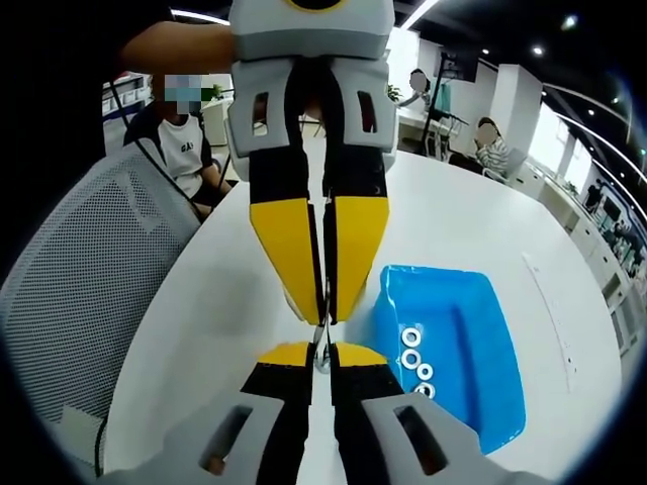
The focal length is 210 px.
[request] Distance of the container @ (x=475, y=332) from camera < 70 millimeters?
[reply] No
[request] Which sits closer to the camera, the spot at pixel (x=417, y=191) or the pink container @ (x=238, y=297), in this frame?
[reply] Pink container not found
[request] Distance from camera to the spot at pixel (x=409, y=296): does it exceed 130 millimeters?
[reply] Yes
